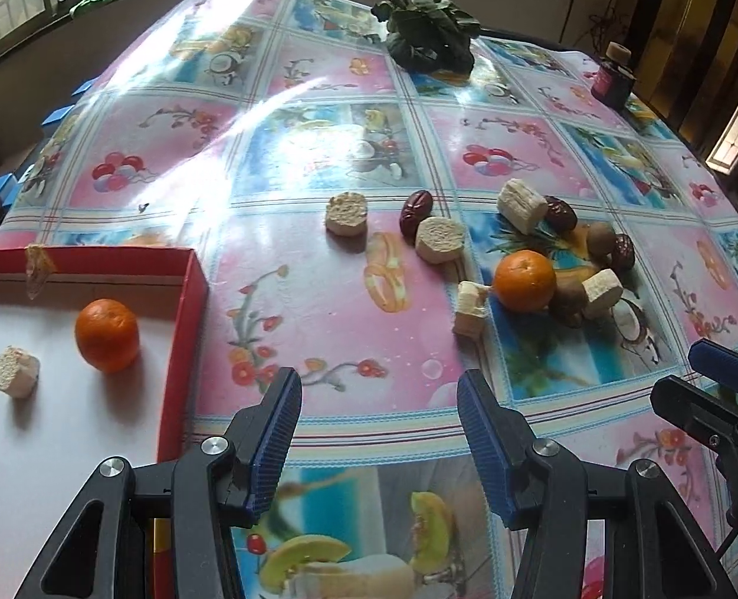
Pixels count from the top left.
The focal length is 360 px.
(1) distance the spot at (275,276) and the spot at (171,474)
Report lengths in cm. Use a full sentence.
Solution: The distance separating the spot at (275,276) and the spot at (171,474) is roughly 13.2 centimetres.
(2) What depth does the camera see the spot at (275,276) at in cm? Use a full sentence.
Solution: The spot at (275,276) lies at roughly 19.1 centimetres from the camera.
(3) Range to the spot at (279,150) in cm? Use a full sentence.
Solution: Seen from the camera, the spot at (279,150) lies at a depth of 25.3 centimetres.
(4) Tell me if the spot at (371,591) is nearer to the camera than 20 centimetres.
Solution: yes
